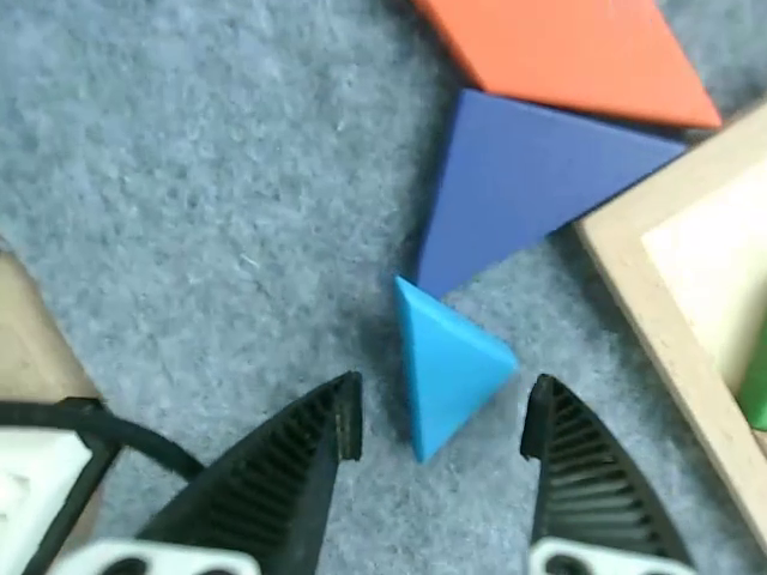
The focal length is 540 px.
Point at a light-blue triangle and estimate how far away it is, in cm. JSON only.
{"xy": [450, 364], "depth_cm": 11.4}
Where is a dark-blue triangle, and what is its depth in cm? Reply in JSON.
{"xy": [520, 180], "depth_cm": 11.0}
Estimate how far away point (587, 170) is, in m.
0.109
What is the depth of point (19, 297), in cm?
12.8
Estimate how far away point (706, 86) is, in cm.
11.4
